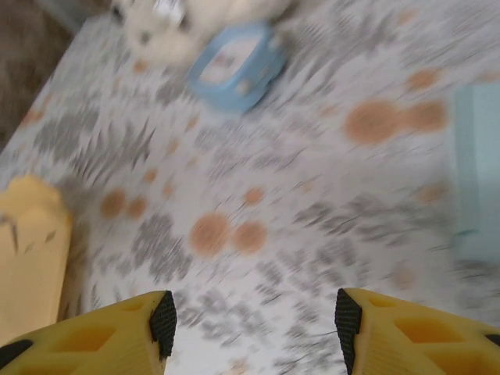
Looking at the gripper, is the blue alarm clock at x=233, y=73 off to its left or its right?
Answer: Left.
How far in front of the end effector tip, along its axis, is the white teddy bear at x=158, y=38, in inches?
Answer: 13.4 in.
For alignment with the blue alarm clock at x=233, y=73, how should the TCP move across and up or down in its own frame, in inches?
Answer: 0.7 in to the left, 1.8 in up.
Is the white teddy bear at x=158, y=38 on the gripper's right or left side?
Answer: Left.
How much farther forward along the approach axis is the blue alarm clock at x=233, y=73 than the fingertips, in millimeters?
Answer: 258 mm.
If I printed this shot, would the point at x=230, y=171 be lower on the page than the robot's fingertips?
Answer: No.
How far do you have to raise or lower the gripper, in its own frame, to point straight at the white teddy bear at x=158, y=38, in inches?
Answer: 3.1 in up.
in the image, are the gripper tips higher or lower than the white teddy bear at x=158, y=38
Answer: Lower.
